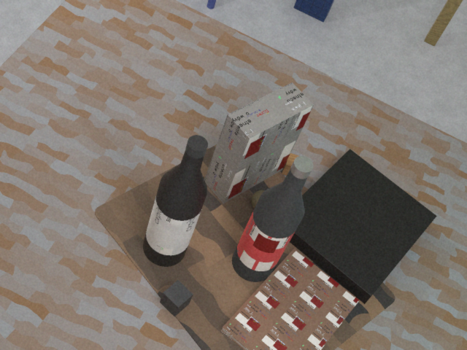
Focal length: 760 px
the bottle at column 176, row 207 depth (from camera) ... 1.17 metres
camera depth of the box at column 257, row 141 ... 1.30 metres
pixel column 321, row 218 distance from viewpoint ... 1.41 metres
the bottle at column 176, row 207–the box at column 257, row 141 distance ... 0.21 metres
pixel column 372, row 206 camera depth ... 1.46 metres
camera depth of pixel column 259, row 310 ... 1.30 metres
